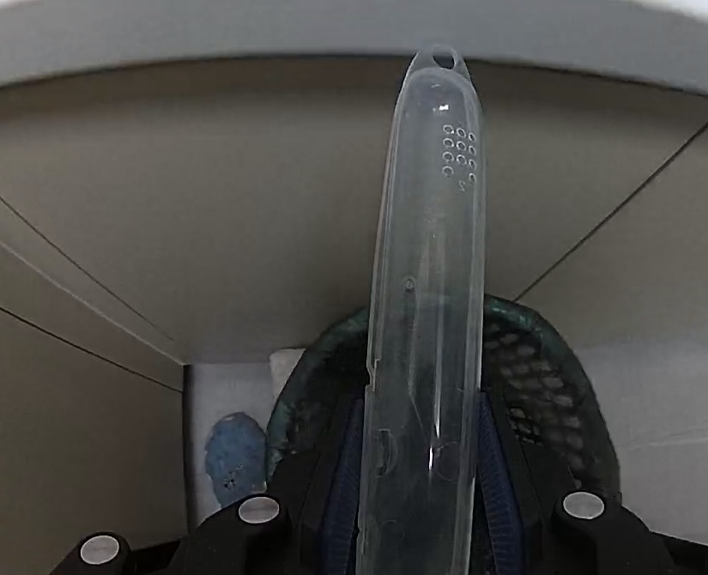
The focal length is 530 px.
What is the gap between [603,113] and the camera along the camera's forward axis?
21.4 centimetres

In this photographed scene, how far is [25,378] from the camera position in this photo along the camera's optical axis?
0.359 meters

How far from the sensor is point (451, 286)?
5.12 inches

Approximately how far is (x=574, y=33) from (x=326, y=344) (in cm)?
31.7

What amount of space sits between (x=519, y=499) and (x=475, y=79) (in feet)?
0.554

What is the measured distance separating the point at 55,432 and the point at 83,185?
256 millimetres

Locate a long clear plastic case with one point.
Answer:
(422,374)

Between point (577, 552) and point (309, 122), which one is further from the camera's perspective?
point (309, 122)

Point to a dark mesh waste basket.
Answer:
(542, 374)

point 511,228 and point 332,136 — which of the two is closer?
point 332,136

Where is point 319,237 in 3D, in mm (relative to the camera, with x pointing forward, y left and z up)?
(348, 23, 33)

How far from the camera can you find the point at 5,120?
196mm

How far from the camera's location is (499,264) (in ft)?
1.350

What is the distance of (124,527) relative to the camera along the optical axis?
1.748 feet

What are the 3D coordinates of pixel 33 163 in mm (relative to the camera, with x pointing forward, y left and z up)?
(235, 170, 64)

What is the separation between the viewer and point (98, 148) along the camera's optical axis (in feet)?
0.756

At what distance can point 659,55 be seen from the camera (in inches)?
5.78

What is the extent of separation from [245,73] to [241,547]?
0.171m

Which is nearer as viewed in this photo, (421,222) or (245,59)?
(421,222)
